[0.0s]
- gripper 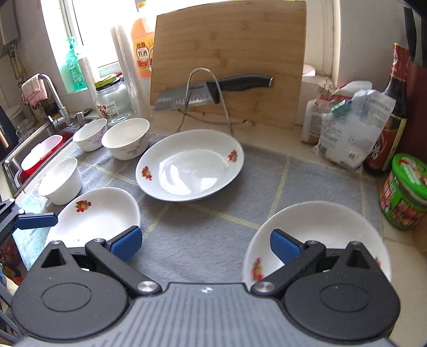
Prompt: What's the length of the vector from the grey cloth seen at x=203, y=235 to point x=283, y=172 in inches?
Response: about 6.6 inches

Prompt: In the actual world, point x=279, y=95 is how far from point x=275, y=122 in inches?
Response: about 1.9 inches

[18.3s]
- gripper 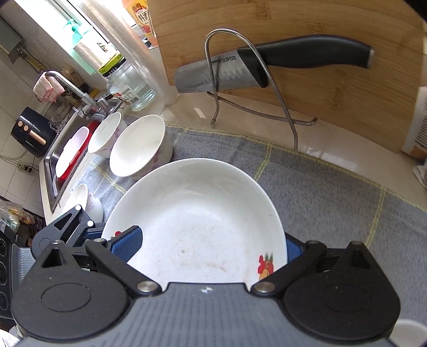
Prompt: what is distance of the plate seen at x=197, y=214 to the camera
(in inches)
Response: about 6.4 inches

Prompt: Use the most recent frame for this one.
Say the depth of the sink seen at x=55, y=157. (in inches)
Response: about 33.4 inches

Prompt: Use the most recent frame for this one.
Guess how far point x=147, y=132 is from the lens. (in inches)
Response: about 12.2 inches

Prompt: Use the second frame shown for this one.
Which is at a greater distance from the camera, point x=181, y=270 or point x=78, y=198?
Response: point x=78, y=198

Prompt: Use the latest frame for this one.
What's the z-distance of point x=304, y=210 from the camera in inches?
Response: about 7.3 inches

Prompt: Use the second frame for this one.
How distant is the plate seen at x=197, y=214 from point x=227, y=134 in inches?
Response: about 6.0 inches

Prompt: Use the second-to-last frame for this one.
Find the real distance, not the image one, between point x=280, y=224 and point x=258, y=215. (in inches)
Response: about 1.7 inches

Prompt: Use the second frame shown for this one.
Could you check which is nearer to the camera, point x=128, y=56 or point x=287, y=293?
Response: point x=287, y=293

